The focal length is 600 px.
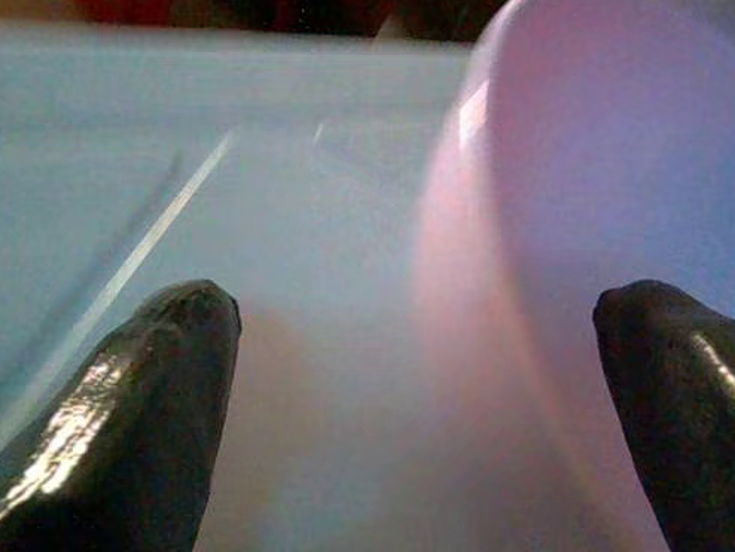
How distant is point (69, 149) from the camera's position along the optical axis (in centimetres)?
12.7

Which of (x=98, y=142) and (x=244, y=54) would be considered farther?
(x=244, y=54)

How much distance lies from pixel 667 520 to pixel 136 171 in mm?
117

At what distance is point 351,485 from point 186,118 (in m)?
0.09

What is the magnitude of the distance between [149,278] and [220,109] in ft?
0.18

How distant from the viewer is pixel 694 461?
0.222 feet

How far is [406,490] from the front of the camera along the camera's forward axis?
4.42 inches

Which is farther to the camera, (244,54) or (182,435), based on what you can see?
(244,54)

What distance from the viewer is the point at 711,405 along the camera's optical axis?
65 mm

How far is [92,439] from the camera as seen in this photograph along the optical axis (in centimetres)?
6.2

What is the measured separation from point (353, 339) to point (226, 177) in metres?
0.05

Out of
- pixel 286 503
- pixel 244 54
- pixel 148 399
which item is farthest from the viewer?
pixel 244 54

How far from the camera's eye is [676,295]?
0.269 ft

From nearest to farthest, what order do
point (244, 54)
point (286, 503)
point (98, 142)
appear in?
point (286, 503), point (98, 142), point (244, 54)

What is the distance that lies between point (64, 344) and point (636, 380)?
92 millimetres

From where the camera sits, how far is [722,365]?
0.07 meters

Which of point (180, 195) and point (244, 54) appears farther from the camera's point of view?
point (244, 54)

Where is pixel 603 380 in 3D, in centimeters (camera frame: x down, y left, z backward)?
(2.1, -4.7, -11.7)

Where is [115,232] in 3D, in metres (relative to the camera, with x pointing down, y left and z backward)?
(-0.009, 0.049, -0.121)

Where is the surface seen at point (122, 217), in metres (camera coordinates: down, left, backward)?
(-0.012, 0.049, -0.124)

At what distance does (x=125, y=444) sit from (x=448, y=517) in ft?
0.23

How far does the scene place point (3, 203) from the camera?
115 mm

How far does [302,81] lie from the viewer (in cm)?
17.1
